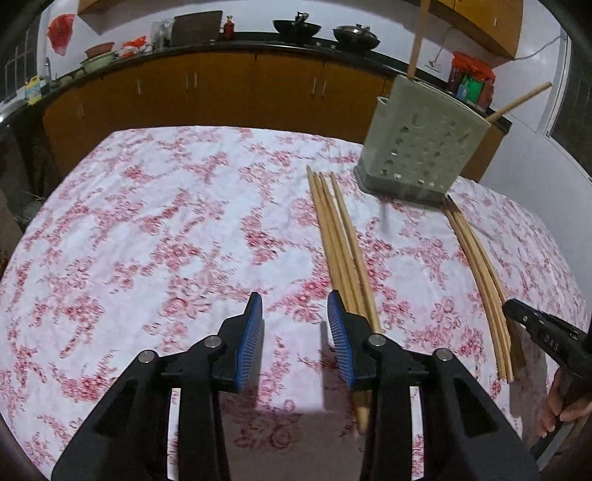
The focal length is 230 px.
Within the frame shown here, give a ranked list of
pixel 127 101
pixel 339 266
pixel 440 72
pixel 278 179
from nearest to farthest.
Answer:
1. pixel 339 266
2. pixel 278 179
3. pixel 127 101
4. pixel 440 72

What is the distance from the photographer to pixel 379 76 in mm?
1013

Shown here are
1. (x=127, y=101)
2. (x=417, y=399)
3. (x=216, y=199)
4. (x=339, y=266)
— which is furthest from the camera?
(x=127, y=101)

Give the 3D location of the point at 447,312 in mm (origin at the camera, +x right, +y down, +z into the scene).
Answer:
(137, 65, 165)

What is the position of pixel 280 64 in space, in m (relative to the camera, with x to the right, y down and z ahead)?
(-0.082, -0.979, 0.992)

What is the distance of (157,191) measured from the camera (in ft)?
0.682

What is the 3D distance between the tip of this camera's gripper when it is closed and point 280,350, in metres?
0.036

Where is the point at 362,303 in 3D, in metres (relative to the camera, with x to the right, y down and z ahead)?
(0.049, 0.047, 0.160)

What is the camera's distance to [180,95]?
107.7cm

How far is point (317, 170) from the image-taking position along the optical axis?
0.274 metres

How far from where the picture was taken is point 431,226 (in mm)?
243

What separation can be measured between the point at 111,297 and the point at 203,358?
0.121 m

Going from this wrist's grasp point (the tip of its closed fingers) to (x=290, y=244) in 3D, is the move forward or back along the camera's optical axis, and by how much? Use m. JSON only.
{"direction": "forward", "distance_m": 0.059}

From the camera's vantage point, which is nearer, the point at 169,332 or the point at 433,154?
the point at 169,332

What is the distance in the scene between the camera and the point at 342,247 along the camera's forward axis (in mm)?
193

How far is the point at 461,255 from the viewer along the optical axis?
0.219m

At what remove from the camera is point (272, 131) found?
0.334 metres

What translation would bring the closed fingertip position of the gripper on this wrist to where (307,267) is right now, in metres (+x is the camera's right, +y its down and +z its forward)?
(0.010, -0.013, 0.047)

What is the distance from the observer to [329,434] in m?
0.098

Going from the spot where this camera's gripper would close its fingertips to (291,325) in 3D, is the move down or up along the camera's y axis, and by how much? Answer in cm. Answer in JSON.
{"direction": "down", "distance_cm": 2.2}

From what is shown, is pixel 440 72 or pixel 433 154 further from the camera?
pixel 440 72

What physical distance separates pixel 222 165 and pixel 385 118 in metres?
0.190

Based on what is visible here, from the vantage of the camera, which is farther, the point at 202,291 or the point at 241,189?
the point at 241,189

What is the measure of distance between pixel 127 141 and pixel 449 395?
45.4 cm

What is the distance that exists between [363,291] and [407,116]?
17.1 cm

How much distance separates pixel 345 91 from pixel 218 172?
124.0 centimetres

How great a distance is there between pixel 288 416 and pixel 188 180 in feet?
0.780
